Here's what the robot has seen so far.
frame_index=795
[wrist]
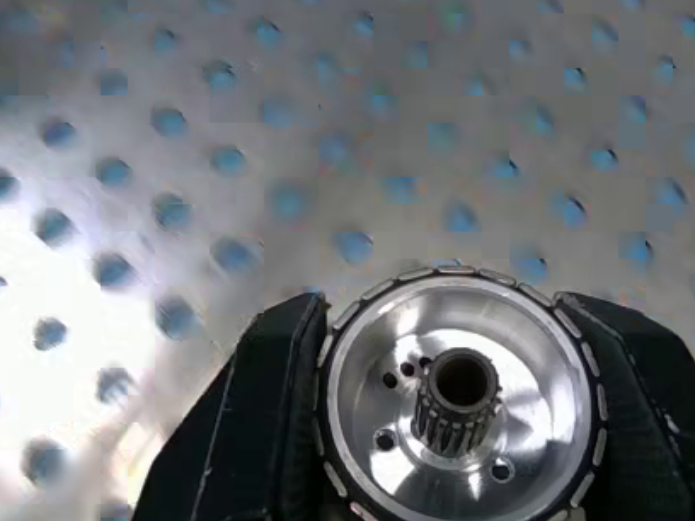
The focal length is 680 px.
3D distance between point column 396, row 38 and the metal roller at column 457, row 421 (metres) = 0.097
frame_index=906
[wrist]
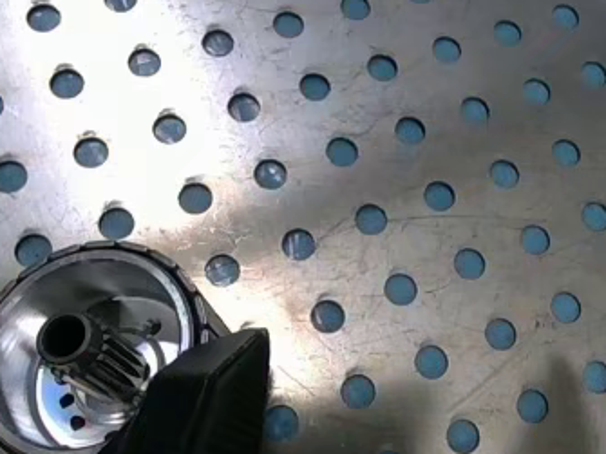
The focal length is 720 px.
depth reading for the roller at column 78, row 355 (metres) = 0.101
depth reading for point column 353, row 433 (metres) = 0.124
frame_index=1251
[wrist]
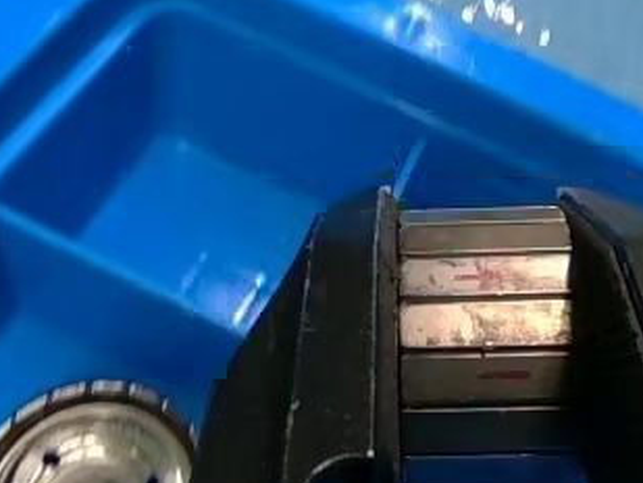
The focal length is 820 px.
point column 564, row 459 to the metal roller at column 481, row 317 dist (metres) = 0.016
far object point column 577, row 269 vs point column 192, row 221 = point column 192, row 221
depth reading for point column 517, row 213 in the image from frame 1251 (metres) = 0.090
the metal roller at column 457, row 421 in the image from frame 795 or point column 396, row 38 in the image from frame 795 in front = metal roller at column 457, row 421 in the image from frame 795
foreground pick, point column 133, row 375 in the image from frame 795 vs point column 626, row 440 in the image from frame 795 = point column 626, row 440 in the image from frame 795
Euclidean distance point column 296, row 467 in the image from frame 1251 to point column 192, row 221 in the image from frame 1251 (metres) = 0.110
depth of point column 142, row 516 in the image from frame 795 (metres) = 0.061
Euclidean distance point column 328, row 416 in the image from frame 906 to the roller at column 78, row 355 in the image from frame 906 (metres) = 0.045
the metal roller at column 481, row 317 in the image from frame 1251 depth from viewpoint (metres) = 0.083
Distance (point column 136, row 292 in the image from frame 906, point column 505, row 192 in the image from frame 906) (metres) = 0.074
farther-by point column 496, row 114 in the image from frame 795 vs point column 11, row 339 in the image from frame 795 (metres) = 0.023
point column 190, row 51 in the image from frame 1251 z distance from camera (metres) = 0.150
